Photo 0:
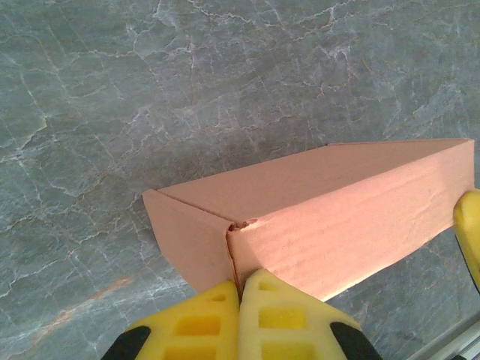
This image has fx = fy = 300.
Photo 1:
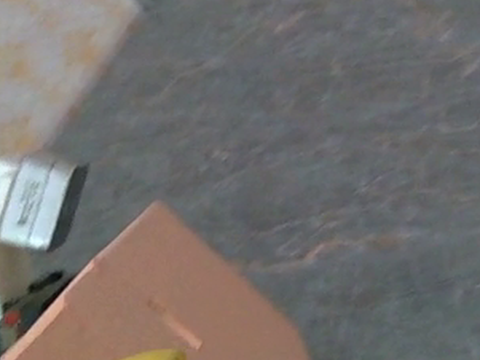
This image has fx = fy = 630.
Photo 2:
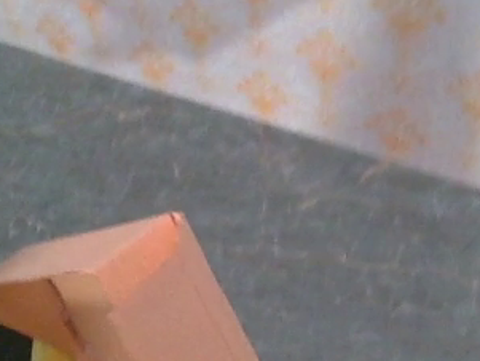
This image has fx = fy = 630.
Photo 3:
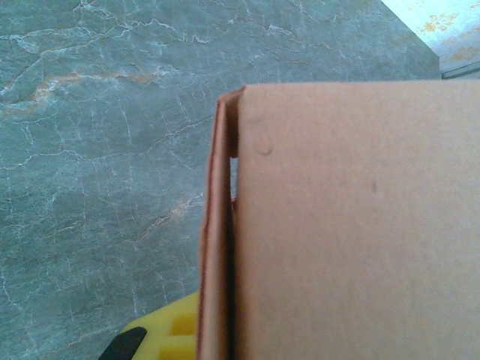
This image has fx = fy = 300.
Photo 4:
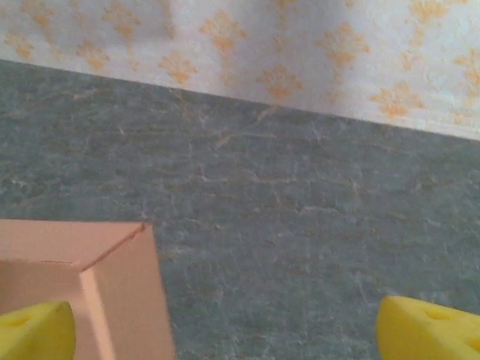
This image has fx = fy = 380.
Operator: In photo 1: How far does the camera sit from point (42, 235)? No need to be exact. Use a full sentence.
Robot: Point (42, 235) sits 12 inches from the camera.
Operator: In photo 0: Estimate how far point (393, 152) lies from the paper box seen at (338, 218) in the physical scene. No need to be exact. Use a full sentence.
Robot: Measured in 3D, the distance from the paper box seen at (338, 218) to point (393, 152) is 3 inches.
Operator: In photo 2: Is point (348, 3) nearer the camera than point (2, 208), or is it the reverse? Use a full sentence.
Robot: Of point (2, 208) and point (348, 3), the one nearer the lens is point (348, 3).
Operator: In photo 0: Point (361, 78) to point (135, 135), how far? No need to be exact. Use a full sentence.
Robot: The distance of point (361, 78) from point (135, 135) is about 8 inches.
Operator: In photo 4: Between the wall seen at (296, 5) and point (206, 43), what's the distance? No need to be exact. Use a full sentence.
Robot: The distance separating the wall seen at (296, 5) and point (206, 43) is roughly 5 inches.
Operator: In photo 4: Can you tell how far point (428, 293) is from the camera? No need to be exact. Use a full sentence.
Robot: Measured from the camera, point (428, 293) is 13 inches away.
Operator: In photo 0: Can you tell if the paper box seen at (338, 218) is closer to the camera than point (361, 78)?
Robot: yes
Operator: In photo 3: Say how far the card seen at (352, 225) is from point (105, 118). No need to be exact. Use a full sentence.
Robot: The distance separating the card seen at (352, 225) and point (105, 118) is roughly 7 inches.
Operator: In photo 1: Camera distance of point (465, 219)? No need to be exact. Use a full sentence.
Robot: Along the camera's viewing axis, point (465, 219) is 17 inches out.
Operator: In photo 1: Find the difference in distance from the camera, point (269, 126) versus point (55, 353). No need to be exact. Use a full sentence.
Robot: Compared with point (55, 353), point (269, 126) is farther from the lens by 17 inches.
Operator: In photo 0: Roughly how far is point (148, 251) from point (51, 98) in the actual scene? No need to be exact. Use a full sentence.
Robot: As the crow flies, point (148, 251) to point (51, 98) is 4 inches.
